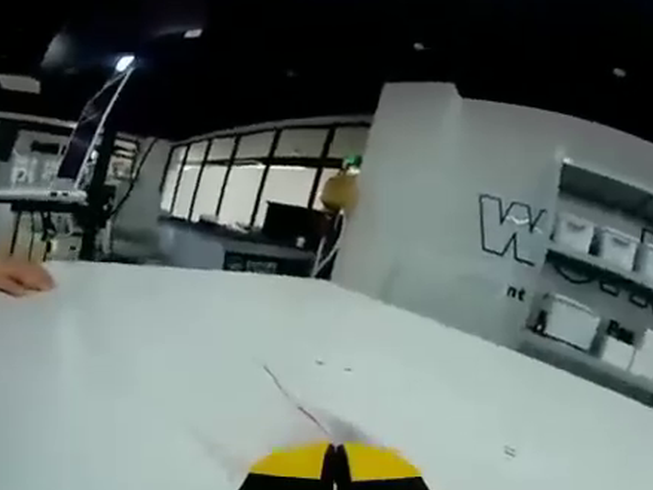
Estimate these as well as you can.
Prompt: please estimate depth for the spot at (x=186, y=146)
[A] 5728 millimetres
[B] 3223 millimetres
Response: A

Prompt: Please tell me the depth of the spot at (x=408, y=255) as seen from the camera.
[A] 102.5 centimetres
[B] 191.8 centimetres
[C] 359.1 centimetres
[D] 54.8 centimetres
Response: C

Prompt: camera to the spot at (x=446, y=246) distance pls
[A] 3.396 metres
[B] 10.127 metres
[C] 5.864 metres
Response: A

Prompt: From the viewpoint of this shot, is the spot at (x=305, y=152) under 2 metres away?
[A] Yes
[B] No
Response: B

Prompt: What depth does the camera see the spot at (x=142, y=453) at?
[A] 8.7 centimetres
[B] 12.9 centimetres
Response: B

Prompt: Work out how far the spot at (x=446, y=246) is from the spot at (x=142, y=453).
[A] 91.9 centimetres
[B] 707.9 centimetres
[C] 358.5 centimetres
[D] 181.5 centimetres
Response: C

